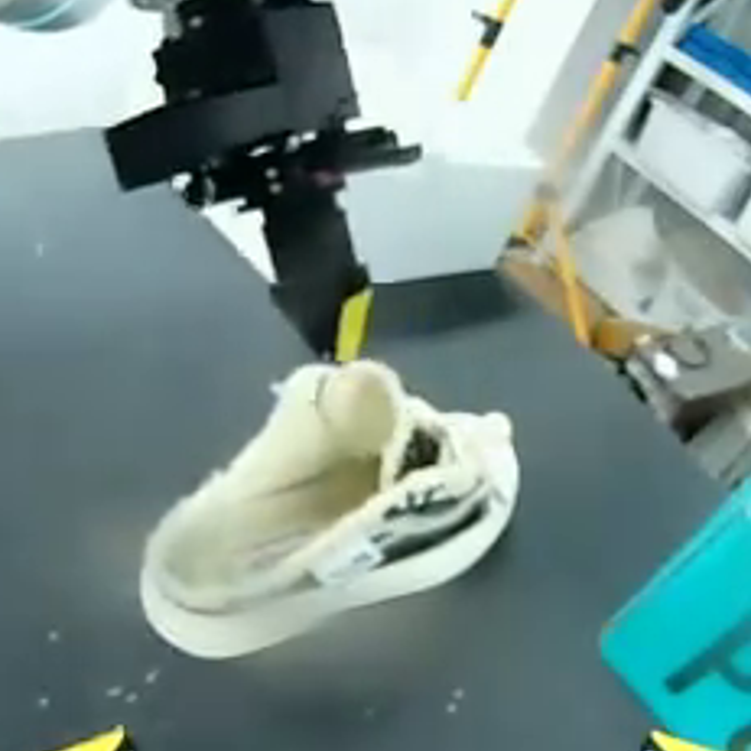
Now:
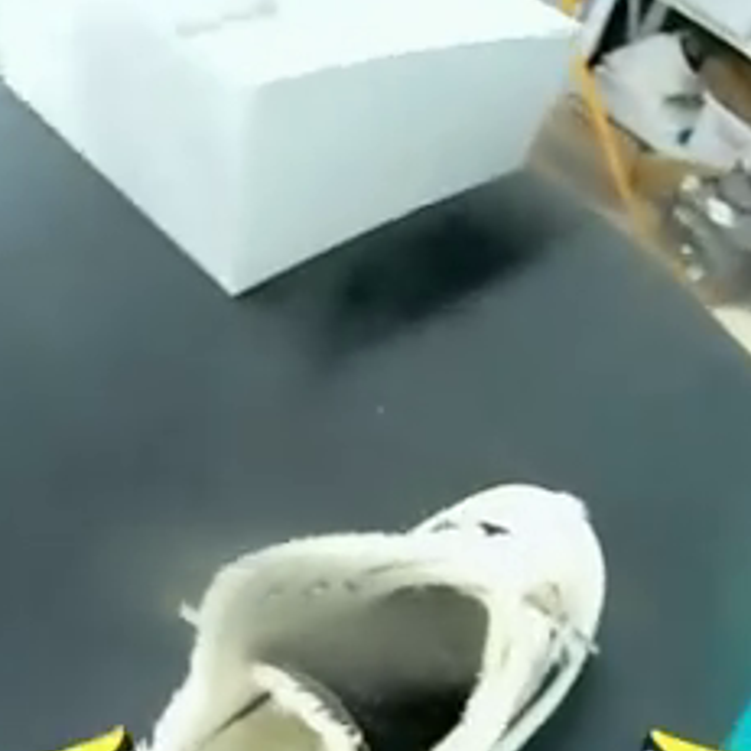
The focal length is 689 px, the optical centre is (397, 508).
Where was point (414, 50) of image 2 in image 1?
[432, 159]
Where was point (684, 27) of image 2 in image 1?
[658, 201]
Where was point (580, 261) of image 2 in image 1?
[524, 330]
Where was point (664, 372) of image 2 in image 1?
[576, 404]
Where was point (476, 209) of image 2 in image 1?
[454, 286]
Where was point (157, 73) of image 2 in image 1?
hidden
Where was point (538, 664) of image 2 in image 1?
[469, 484]
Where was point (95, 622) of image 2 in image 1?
[175, 448]
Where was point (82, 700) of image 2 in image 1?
[158, 488]
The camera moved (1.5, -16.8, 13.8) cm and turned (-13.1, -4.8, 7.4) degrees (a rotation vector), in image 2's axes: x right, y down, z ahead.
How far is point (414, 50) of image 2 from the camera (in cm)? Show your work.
In image 1: (432, 159)
Lens distortion: too large to triangulate
Estimated depth ≈ 31.3 cm
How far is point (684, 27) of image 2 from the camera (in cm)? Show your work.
In image 1: (658, 201)
Lens distortion: too large to triangulate
Estimated depth ≈ 176.9 cm
